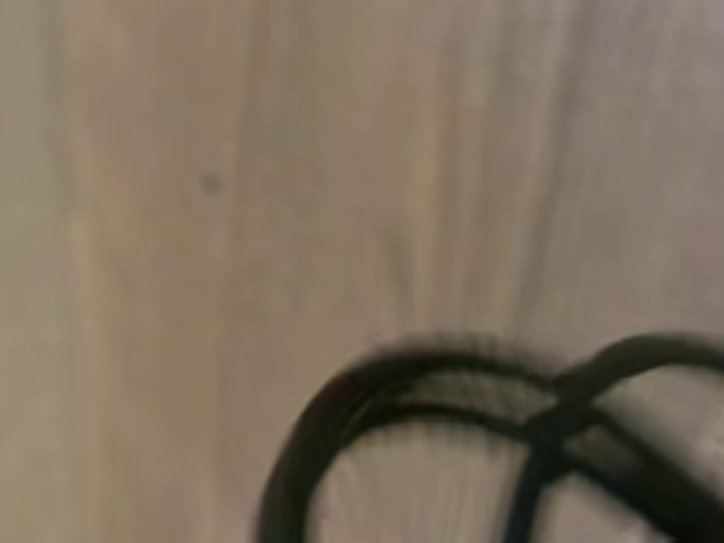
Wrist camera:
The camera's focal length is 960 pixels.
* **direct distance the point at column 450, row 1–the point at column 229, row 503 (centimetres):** 35.4
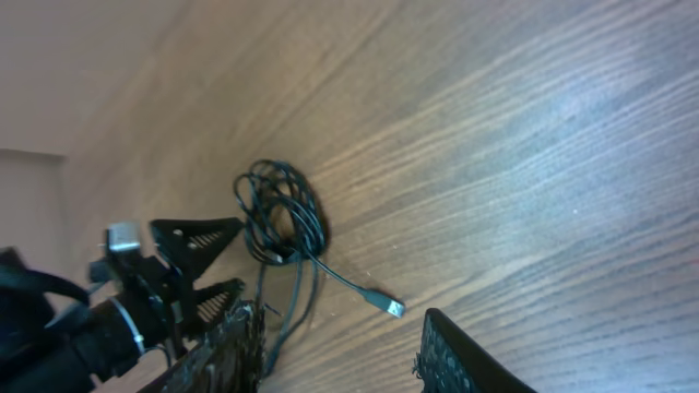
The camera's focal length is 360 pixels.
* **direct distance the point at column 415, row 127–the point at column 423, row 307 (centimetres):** 17.2
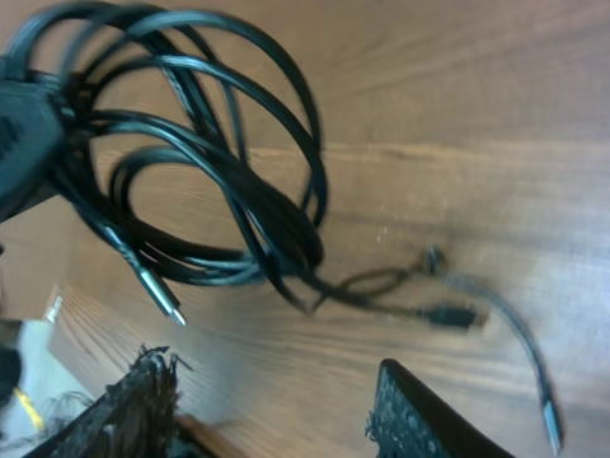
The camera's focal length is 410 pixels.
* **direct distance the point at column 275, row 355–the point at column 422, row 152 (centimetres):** 25.6
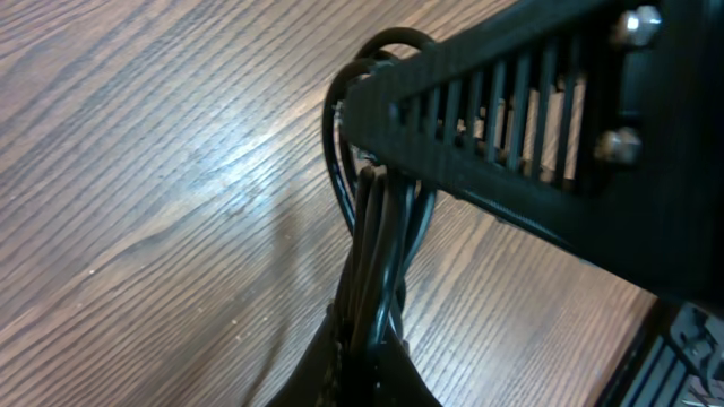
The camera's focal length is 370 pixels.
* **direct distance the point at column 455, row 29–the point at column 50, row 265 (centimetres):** 33.9
